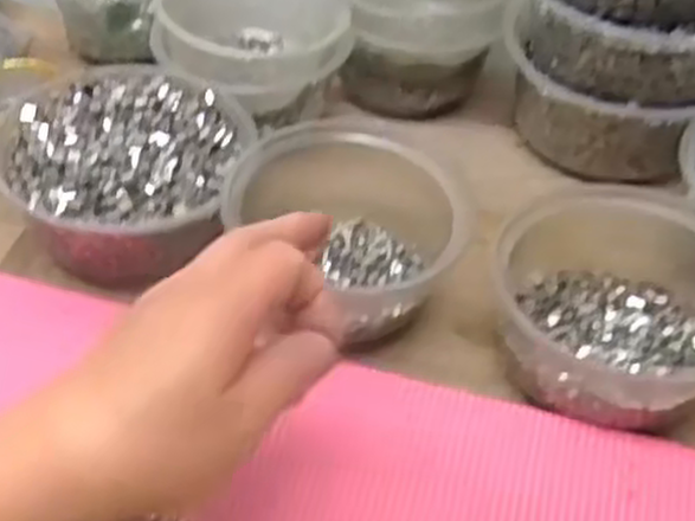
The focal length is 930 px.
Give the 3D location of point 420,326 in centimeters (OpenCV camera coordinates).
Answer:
(3.4, 3.3, 47.4)

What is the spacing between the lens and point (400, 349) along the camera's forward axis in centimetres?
47.1

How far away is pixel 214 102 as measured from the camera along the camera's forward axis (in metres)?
0.504

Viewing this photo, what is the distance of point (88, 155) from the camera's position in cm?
45.6

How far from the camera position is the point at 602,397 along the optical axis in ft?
1.362

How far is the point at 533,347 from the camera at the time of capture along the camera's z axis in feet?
1.404

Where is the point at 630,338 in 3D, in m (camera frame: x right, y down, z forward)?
(0.128, 0.037, 0.469)

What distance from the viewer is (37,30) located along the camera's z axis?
66.1cm

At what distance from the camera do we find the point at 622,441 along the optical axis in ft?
1.381

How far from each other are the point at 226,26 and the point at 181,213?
0.178 meters

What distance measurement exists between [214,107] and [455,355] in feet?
0.592

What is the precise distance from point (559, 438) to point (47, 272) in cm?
27.1

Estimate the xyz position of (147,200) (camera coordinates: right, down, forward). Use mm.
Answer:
(-98, -30, 450)

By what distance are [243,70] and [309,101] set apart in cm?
4.4

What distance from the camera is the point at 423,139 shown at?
59.9 centimetres

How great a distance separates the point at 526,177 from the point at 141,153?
8.92 inches

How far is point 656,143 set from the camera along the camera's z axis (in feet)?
1.731
